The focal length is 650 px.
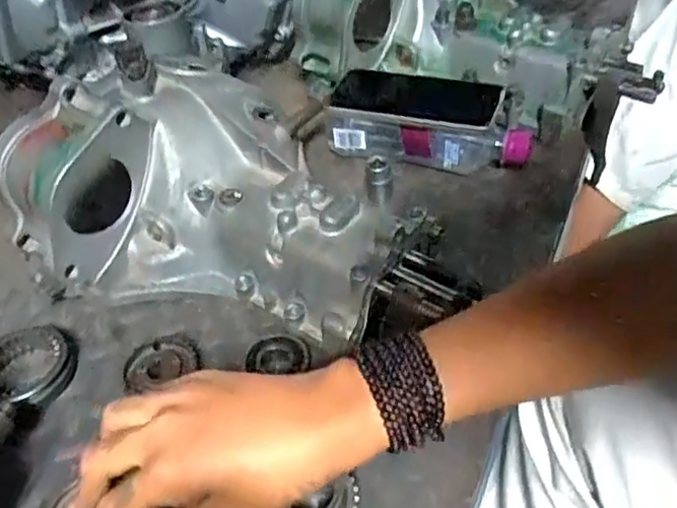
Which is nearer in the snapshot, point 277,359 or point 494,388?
point 494,388

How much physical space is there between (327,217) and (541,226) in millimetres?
299

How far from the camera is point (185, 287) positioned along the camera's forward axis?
0.538 meters

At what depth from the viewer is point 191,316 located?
53.4cm

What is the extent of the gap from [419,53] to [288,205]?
0.294 m

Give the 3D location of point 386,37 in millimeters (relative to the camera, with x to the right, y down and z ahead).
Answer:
(50, -229, 682)

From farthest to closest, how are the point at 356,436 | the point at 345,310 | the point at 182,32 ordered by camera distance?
the point at 182,32 > the point at 345,310 > the point at 356,436

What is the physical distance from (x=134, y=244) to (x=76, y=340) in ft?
0.296

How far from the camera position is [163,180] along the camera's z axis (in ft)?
1.670

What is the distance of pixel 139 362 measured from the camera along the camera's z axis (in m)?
0.485

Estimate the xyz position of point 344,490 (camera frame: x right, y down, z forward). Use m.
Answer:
(0.004, 0.141, 0.388)

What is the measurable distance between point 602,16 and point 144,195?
0.684 m

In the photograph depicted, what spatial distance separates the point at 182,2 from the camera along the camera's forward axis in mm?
719

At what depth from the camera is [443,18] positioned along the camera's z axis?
66.6 cm

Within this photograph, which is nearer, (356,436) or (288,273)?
(356,436)

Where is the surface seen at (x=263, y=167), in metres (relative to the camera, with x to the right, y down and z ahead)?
(-0.062, -0.071, 0.529)

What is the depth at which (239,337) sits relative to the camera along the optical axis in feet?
1.738

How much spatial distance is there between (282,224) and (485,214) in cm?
26.7

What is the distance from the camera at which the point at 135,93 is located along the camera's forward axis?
52.4cm

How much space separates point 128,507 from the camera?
0.333 metres

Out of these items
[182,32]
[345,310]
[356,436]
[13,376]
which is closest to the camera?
[356,436]

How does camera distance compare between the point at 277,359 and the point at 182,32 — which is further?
the point at 182,32

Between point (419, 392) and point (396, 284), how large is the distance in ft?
0.401
